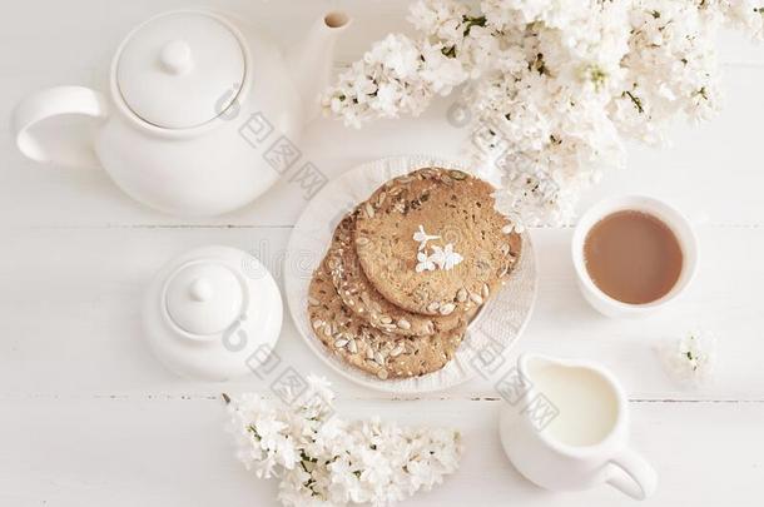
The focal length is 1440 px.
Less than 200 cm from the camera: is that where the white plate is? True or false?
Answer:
true
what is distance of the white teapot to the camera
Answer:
100.5 cm
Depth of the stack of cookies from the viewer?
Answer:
105.9 cm
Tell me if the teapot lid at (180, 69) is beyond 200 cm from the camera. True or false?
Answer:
false
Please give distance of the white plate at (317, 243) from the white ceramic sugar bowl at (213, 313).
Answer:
13.1 cm
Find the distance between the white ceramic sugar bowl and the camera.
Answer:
101.6 cm
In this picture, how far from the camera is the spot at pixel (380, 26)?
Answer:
115.3 cm
